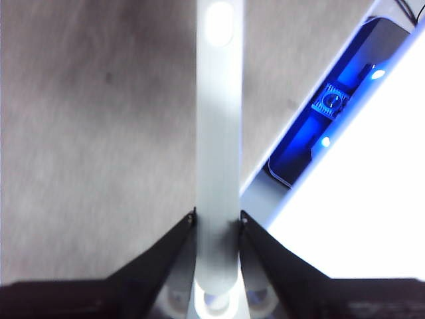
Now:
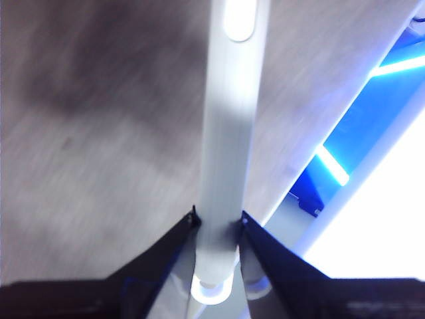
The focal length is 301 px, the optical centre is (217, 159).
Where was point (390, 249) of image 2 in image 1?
[380, 179]
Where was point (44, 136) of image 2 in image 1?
[89, 69]
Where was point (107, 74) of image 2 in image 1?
[144, 16]
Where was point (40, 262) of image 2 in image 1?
[76, 182]
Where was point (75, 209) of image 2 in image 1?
[109, 133]
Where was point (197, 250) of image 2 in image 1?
moved
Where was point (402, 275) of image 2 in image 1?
[392, 205]
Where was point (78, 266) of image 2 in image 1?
[108, 186]
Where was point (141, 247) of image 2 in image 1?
[163, 170]
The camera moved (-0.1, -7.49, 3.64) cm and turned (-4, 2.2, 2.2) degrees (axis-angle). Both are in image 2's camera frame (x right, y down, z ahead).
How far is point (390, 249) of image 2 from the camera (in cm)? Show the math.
Match in image 1: (380, 179)
Lens distortion: small
With the camera's turn undone = (380, 179) rotated by (4, -2.2, -2.2) degrees = (365, 152)
Parallax in y = 152 - 249 = -97 px
Pixels from centre = 152 - 159 = -7 px
Depth = (focal length * move down - pixels from centre * move ahead) / parallax = (301 * (-7.49) - (-7) * 3.64) / (-97) = (-2254.49 - (-25.48)) / (-97) = -2229.01 / (-97) = 23.0 cm
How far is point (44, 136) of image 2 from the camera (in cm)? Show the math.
Match in image 1: (89, 69)
Lens distortion: small
With the camera's turn undone = (89, 69) rotated by (4, -2.2, -2.2) degrees = (68, 49)
Parallax in y = 49 - 136 = -87 px
Pixels from centre = 49 - 159 = -110 px
Depth = (focal length * move down - pixels from centre * move ahead) / parallax = (301 * (-7.49) - (-110) * 3.64) / (-87) = (-2254.49 - (-400.4)) / (-87) = -1854.09 / (-87) = 21.3 cm
